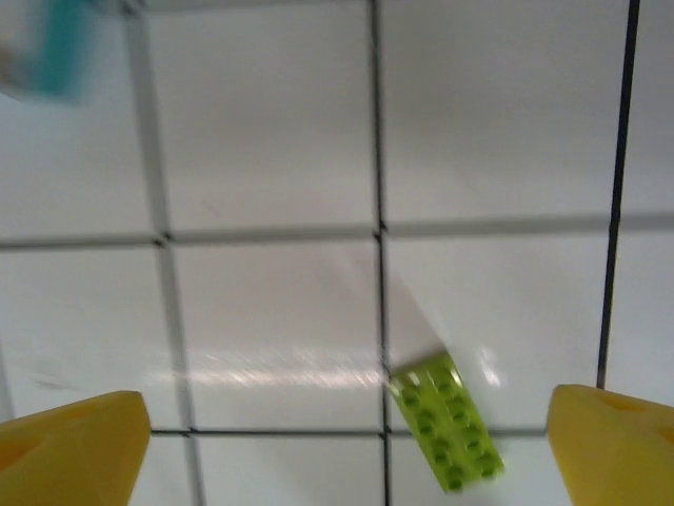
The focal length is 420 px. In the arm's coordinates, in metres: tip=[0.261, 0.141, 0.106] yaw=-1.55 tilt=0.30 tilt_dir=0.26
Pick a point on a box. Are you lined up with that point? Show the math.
Box: pixel (62, 47)
Spot straight below the gripper: (359, 296)
Offset right in the picture ≈ -0.121 m
Offset up in the picture ≈ 0.109 m
Picture right, in the arm's axes = (cos(yaw), sin(yaw)) = (cos(-1.55), sin(-1.55)) = (0.021, -1.000)
Picture up, in the arm's axes = (-sin(yaw), cos(yaw)) = (1.000, 0.021)
Move = offset right × picture right + offset up × picture up = -0.121 × (0.021, -1.000) + 0.109 × (1.000, 0.021) = (0.106, 0.123) m
Target = tip + move = (0.261, 0.141) + (0.106, 0.123) = (0.367, 0.264) m
Distance to move = √(0.106² + 0.123²) = 0.162 m
Lined up (within 0.02 m)? 0.162 ≥ 0.02, so no
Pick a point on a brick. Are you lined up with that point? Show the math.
Brick: pixel (448, 422)
Spot straight below the gripper: (359, 296)
Offset right in the picture ≈ 0.040 m
Offset up in the picture ≈ -0.058 m
Picture right, in the arm's axes = (cos(yaw), sin(yaw)) = (cos(-1.55), sin(-1.55)) = (0.021, -1.000)
Picture up, in the arm's axes = (-sin(yaw), cos(yaw)) = (1.000, 0.021)
Move = offset right × picture right + offset up × picture up = 0.040 × (0.021, -1.000) + (-0.058) × (1.000, 0.021) = (-0.057, -0.041) m
Target = tip + move = (0.261, 0.141) + (-0.057, -0.041) = (0.204, 0.100) m
Distance to move = √((-0.057)² + (-0.041)²) = 0.070 m
Lined up (within 0.02 m)? 0.070 ≥ 0.02, so no
